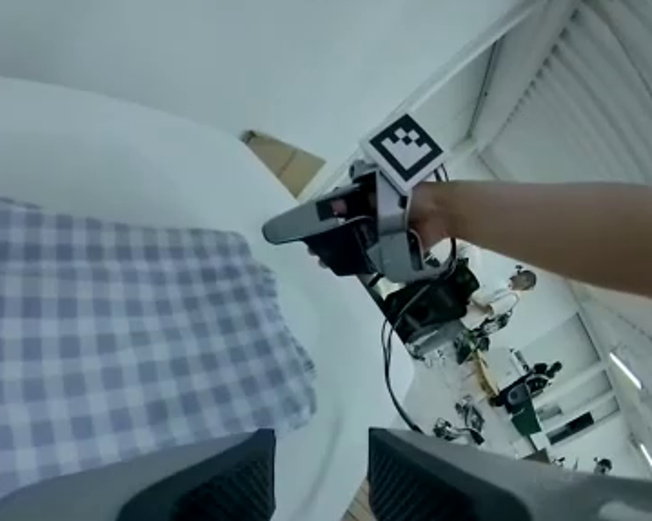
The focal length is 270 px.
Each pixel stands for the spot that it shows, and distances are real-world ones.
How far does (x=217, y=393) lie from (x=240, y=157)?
449 mm

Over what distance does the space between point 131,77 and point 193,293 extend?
0.507 m

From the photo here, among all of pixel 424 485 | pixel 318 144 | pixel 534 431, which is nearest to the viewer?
pixel 424 485

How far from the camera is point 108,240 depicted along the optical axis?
183 mm

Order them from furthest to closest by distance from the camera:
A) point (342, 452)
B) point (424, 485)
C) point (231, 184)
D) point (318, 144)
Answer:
point (318, 144) → point (231, 184) → point (342, 452) → point (424, 485)

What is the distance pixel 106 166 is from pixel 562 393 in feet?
21.415

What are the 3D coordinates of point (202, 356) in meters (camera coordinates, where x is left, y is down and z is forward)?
(0.090, 0.068, 0.180)

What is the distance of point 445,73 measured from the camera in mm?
1307

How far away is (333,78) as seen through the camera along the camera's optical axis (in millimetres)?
875

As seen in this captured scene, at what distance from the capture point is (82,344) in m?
0.128

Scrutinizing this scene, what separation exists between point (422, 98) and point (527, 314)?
15.390 ft

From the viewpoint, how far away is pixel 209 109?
2.116ft

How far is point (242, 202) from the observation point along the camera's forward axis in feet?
1.288

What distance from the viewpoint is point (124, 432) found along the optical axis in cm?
11.3

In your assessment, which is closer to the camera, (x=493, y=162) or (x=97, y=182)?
(x=97, y=182)

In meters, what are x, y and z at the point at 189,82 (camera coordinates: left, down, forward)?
(0.299, -0.405, 0.535)

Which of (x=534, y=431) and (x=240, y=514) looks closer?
(x=240, y=514)

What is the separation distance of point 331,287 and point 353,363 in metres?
0.125

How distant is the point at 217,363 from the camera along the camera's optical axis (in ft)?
0.606

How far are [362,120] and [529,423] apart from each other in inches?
230.44

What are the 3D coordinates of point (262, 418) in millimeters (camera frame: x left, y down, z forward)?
(48, 117, 181)

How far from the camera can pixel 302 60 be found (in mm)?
715

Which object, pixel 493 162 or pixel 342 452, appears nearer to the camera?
pixel 342 452
